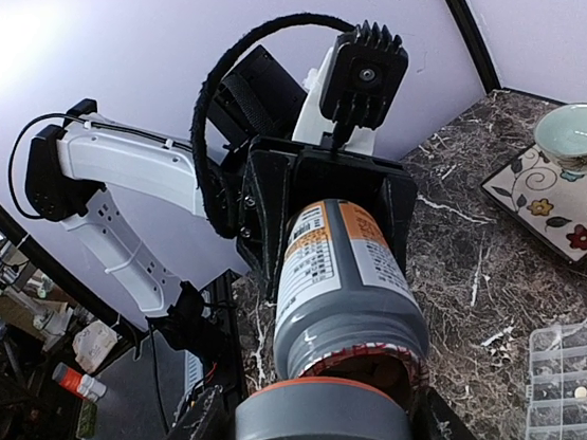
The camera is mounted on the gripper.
Q1. From the camera's point of view, does the torn seal shows need to move closer or farther to get to the small pale pill?
A) farther
B) closer
A1. A

Q2. From the viewpoint of the camera, is the small pale pill to the right or left of the torn seal shows?
A) left
B) right
A2. B

Q3. Which vertical direction in the frame moves the gripper toward the small pale pill?
A) down
B) up
A3. A

